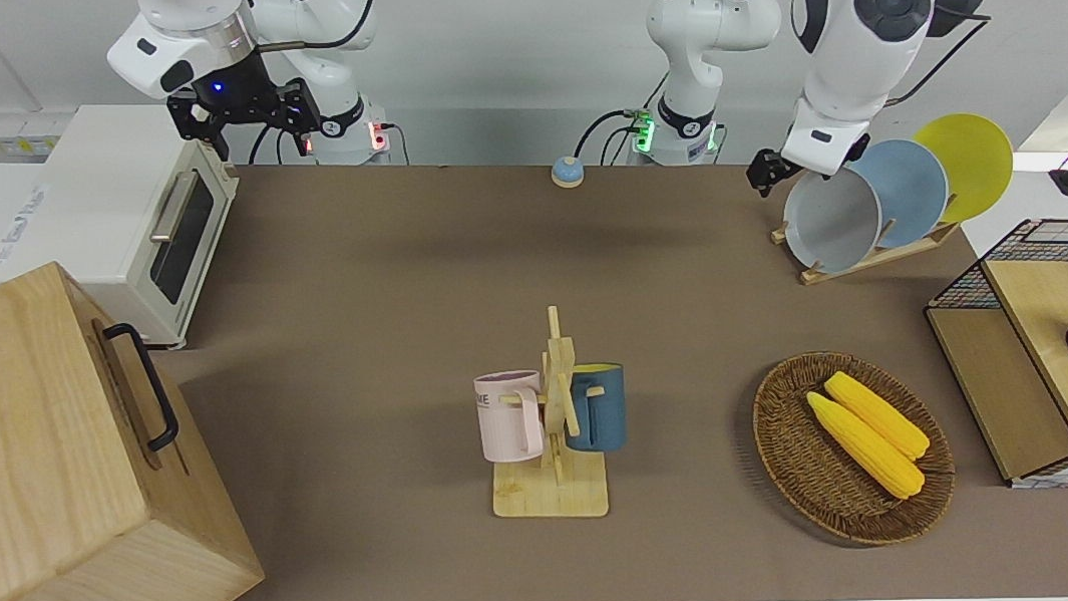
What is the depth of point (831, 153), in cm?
69.7
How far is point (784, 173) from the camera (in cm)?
83.3
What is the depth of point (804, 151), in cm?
70.5
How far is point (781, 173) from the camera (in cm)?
83.7
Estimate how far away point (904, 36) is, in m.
0.579
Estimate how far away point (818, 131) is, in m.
0.702
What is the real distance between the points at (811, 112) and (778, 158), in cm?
10.9
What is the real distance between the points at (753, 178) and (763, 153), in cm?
5.0
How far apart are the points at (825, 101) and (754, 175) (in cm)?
18.2
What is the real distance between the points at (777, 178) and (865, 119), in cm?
16.1
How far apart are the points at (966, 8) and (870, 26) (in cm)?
14.7
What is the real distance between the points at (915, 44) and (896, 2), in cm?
4.5
